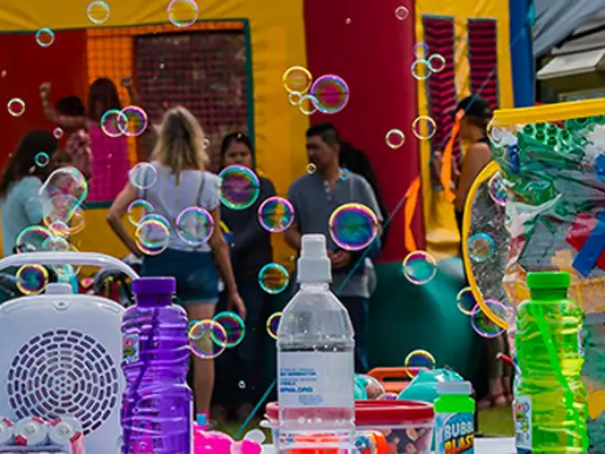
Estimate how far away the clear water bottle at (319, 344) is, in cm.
350.9
